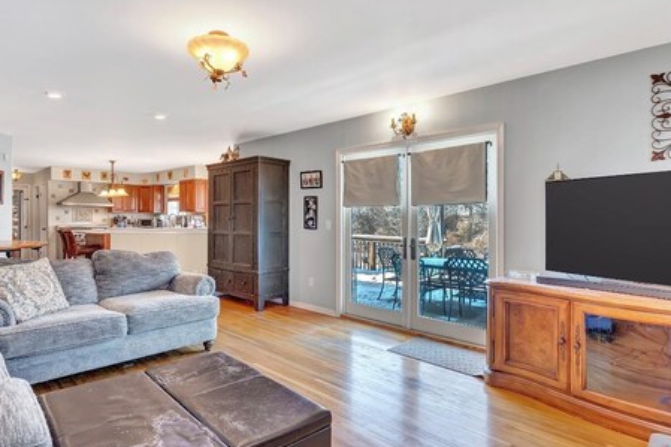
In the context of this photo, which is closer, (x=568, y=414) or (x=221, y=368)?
(x=221, y=368)

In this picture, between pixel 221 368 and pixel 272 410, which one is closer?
pixel 272 410

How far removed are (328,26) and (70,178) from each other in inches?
364

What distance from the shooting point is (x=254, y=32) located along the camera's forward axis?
259cm

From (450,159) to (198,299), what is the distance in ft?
9.35

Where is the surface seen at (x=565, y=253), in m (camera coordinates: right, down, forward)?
(1.60, 0.21, 3.02)

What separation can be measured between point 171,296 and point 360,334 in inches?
80.8

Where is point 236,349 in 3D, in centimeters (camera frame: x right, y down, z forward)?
(-98, 122, 378)

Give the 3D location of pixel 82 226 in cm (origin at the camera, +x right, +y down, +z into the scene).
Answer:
(-621, 8, 912)

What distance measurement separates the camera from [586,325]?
2750mm

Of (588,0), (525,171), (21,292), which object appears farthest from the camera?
(525,171)

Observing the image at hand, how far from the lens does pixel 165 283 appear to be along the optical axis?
4.03 meters

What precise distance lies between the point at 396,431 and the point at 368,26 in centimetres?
252

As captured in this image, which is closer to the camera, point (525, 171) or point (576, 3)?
point (576, 3)

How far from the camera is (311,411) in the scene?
5.50 ft

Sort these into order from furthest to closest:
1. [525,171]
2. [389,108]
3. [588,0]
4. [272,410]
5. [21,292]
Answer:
[389,108] → [525,171] → [21,292] → [588,0] → [272,410]

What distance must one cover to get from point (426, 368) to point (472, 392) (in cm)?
50

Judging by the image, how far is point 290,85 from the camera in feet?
12.1

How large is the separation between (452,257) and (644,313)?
186cm

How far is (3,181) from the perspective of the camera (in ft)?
17.4

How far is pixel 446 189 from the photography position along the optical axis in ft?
13.7

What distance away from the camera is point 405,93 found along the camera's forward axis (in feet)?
13.2

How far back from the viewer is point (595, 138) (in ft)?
11.1
